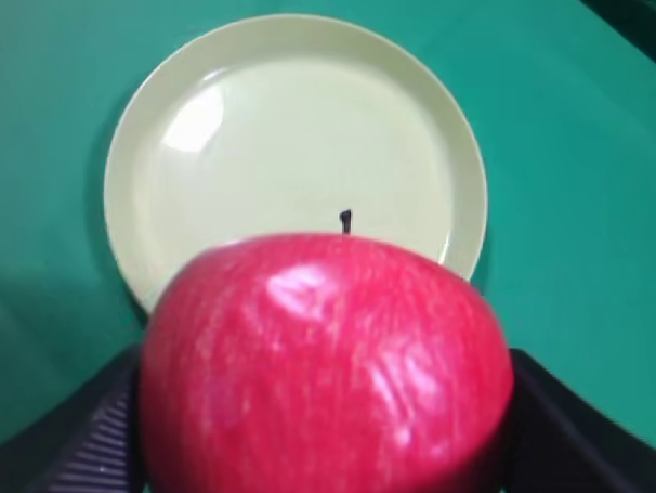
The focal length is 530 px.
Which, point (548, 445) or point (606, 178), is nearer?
point (548, 445)

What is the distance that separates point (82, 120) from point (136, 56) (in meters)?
0.048

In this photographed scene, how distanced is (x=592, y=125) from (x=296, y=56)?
18.1 cm

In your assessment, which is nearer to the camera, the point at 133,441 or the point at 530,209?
the point at 133,441

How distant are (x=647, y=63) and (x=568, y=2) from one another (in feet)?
0.208

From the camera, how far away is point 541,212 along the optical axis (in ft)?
0.981

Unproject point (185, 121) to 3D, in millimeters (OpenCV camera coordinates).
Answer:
(-75, -66, 280)

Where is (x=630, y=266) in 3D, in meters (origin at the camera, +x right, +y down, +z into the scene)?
(0.165, 0.011, 0.296)

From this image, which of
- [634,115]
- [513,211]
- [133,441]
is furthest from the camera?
[634,115]

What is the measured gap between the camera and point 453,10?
335mm

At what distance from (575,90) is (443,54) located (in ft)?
0.275

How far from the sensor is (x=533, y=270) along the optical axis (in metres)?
0.288

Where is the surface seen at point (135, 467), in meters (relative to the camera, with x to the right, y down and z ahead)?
(-0.036, 0.042, 0.102)

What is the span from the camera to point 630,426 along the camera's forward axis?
0.882ft

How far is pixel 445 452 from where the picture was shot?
81mm

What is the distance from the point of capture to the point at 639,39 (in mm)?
350

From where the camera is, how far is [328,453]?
76 millimetres

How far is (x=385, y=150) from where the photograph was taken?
29.4 centimetres

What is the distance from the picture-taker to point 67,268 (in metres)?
0.255

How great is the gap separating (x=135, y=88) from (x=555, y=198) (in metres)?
0.240

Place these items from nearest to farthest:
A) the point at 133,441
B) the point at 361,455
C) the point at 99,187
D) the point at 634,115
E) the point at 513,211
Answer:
the point at 361,455
the point at 133,441
the point at 99,187
the point at 513,211
the point at 634,115

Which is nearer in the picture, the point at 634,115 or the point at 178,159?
the point at 178,159

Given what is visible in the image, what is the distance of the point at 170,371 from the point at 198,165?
7.98 inches
